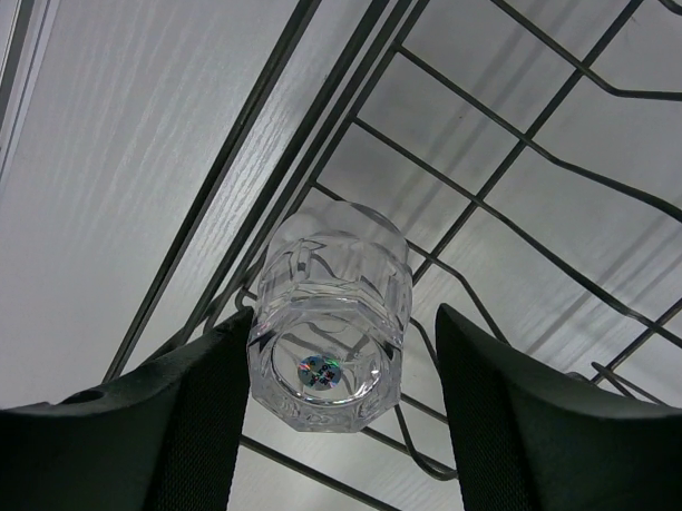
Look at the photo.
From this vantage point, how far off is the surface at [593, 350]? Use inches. 9.0 in
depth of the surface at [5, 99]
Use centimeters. 19.6 cm
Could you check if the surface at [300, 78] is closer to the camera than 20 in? yes
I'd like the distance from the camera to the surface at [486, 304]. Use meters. 0.222 m
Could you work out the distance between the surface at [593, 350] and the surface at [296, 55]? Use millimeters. 209 mm
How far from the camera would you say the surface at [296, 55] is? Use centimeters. 17.9 cm
